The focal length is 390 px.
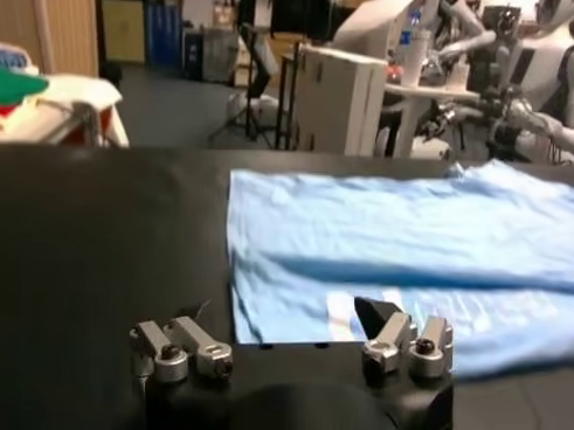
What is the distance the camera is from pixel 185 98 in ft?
14.950

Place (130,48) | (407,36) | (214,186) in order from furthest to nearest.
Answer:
(130,48)
(407,36)
(214,186)

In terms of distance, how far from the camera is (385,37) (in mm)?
2272

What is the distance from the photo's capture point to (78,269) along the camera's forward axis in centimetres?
29.4

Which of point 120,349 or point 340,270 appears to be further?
point 340,270

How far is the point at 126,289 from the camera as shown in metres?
0.281

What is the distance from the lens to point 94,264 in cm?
30.3

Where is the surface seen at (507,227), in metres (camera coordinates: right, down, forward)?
(0.249, 0.014, 0.442)

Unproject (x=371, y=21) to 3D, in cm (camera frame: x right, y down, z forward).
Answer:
(52.7, -121.5, 243.1)

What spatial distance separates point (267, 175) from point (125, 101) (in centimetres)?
429.1

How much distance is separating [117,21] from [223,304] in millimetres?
7750

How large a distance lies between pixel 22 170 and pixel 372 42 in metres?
2.325

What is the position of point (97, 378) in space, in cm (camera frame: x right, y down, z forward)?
(-10.8, 9.3, 21.2)

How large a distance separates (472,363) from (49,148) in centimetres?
54.7

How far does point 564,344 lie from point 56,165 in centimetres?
53.8

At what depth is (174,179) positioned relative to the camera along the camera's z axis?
1.529ft

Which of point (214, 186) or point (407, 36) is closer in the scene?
point (214, 186)

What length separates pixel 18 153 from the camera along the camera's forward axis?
482 mm

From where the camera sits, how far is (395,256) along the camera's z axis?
1.160 ft

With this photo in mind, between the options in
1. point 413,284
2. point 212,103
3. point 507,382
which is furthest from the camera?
point 212,103

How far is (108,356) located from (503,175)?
1.920ft

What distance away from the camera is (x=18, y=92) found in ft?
2.148
